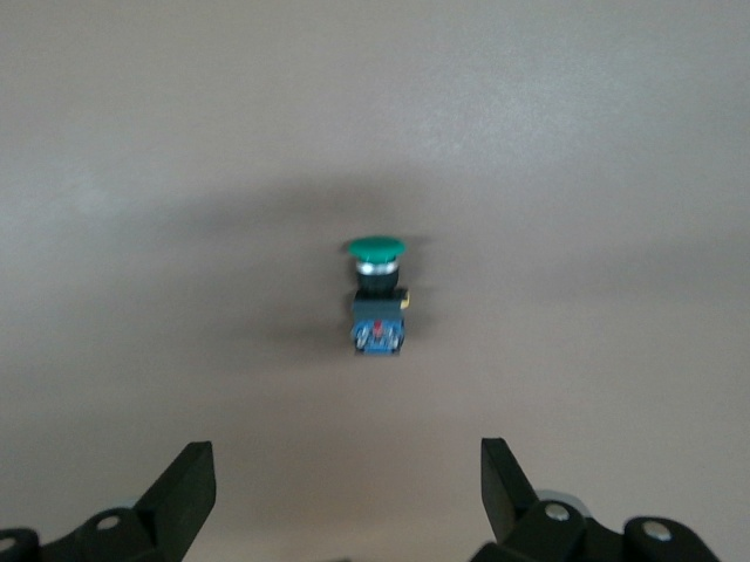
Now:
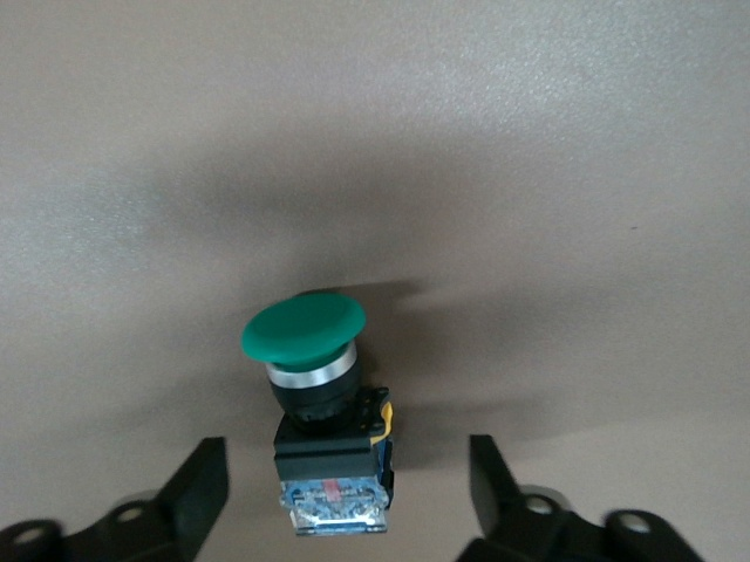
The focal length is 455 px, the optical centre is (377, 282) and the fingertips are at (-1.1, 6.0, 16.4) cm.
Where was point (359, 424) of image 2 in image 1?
[395, 297]
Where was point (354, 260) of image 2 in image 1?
[400, 224]
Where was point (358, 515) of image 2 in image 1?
[389, 341]
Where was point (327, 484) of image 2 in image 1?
[376, 323]
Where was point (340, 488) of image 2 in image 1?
[382, 326]
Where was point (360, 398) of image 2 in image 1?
[394, 290]
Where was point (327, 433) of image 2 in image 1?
[380, 298]
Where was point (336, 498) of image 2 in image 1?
[381, 331]
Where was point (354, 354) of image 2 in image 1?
[397, 264]
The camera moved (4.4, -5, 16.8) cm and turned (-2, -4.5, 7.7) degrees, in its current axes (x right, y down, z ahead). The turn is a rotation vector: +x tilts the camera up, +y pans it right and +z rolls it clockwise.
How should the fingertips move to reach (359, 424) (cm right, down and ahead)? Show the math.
Match in image 1: (395, 297)
Lens distortion: small
Without the rotation = (395, 297) rotated by (2, 4.5, -7.7) degrees = (432, 276)
Parallax in y = 276 - 424 = -148 px
Pixels from centre = 276 - 282 = -6 px
Depth = (focal length * move down - pixels from centre * move ahead) / parallax = (455 * (-5) - (-6) * 16.8) / (-148) = (-2275 - (-100.8)) / (-148) = -2174.2 / (-148) = 14.7 cm
Right of the camera = (x - centre x) * depth / focal length = (359 - 377) * 14.7 / 455 = -0.6 cm
Down from the camera = (y - centre y) * depth / focal length = (424 - 282) * 14.7 / 455 = 4.6 cm
Offset = (right, down, depth) - fingertips = (-0.6, 4.6, 14.7) - (-1.1, 6.0, 16.4) = (0.5, -1.4, -1.7) cm
Is that point where the fingertips would close? maybe
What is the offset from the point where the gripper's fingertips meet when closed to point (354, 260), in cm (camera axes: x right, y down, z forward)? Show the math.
Match in image 1: (400, 224)
Lens distortion: small
Without the rotation = (400, 224) rotated by (2, 4.5, -7.7) degrees = (427, 202)
Parallax in x = 427 - 354 = 73 px
Pixels from centre = 427 - 377 = 50 px
Depth = (focal length * move right - pixels from centre * move ahead) / parallax = (455 * 4.4 - 50 * 16.8) / 73 = (2002 - 840) / 73 = 1162 / 73 = 15.9 cm
Right of the camera = (x - centre x) * depth / focal length = (354 - 377) * 15.9 / 455 = -0.8 cm
Down from the camera = (y - centre y) * depth / focal length = (260 - 282) * 15.9 / 455 = -0.8 cm
Offset = (right, down, depth) - fingertips = (-0.8, -0.8, 15.9) - (-1.1, 6.0, 16.4) = (0.3, -6.8, -0.5) cm
Is that point where the fingertips would close? no
